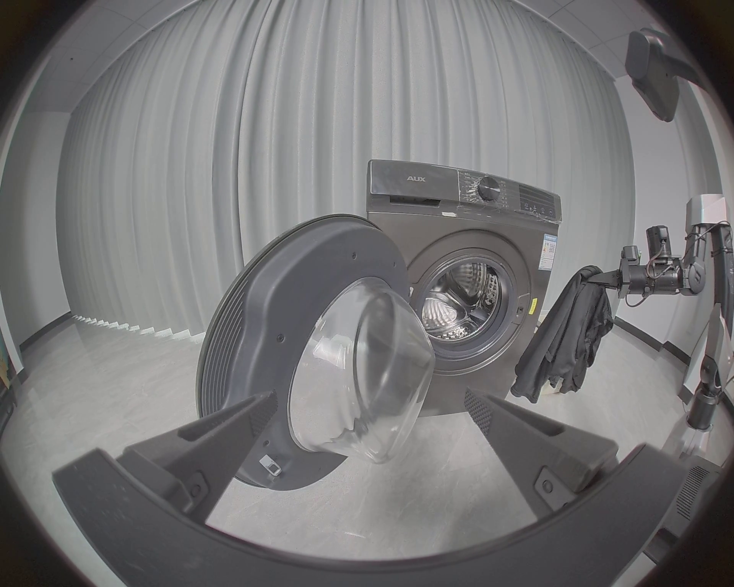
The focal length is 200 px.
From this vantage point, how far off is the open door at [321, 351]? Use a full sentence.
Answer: Measured from the camera, the open door at [321, 351] is 20.4 cm away.
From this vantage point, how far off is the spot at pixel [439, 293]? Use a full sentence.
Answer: Measured from the camera, the spot at pixel [439, 293] is 82.9 cm away.
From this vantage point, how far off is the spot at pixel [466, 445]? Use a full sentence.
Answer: Measured from the camera, the spot at pixel [466, 445] is 55.6 cm away.
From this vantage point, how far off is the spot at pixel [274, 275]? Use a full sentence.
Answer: Measured from the camera, the spot at pixel [274, 275] is 15.9 cm away.
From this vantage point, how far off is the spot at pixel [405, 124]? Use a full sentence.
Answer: Measured from the camera, the spot at pixel [405, 124] is 79.1 cm away.
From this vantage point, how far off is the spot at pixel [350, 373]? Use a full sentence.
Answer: Measured from the camera, the spot at pixel [350, 373] is 20.7 cm away.
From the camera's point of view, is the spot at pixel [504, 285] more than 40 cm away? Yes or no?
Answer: yes
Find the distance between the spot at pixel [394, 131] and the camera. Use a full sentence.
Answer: In camera coordinates, the spot at pixel [394, 131] has a depth of 78.2 cm.
